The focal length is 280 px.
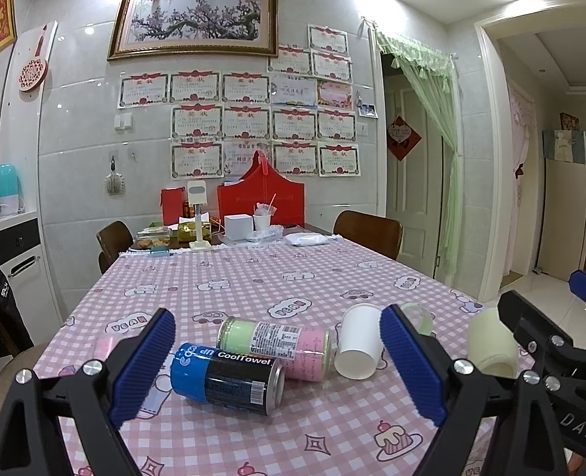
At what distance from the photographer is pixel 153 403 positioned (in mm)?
245

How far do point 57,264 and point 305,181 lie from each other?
5.046 ft

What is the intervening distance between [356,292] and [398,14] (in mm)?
2246

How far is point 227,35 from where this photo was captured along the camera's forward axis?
120.0 cm

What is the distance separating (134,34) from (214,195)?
3.541 feet

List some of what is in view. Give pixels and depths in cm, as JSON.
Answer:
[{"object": "pink-and-green can", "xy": [274, 347], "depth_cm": 29.7}, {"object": "blue-and-black can", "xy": [227, 378], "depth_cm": 24.3}]

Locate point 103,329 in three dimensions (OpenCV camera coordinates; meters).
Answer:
(-0.327, 0.163, 0.378)

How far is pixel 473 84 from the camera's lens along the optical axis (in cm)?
168.0

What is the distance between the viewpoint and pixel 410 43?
1.58 metres

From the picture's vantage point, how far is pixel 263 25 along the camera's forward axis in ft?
4.09

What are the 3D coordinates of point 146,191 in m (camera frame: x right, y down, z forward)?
(-0.751, -0.239, 1.261)

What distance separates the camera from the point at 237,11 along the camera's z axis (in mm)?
1174

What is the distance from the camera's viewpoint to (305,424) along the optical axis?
24.1 centimetres

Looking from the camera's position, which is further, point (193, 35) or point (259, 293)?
point (193, 35)

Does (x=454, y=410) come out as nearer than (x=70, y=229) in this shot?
Yes

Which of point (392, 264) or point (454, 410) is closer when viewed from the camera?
point (454, 410)

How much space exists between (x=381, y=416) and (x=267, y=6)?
6.159 ft

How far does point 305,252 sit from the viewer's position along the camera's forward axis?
88.5 centimetres
